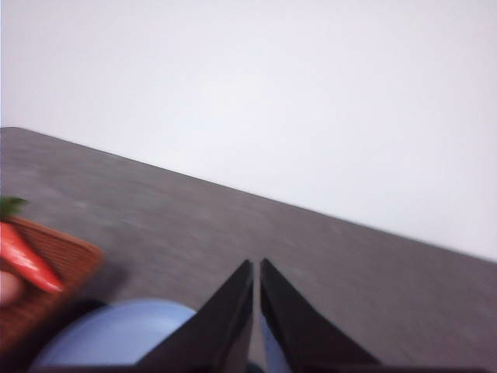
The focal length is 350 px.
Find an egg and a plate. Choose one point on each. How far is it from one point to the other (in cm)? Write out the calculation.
Egg: pixel (11, 284), depth ≈ 43.1 cm
Plate: pixel (116, 334), depth ≈ 41.9 cm
Difference in the image plane ≈ 14.7 cm
Depth difference = 43.1 − 41.9 = 1.2 cm
Straight-line distance = √(difference in the image plane² + depth difference²) = √(14.7² + 1.2²) = 14.7 cm
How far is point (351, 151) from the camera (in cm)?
66.4
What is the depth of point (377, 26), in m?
0.566
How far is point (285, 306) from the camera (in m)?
0.086
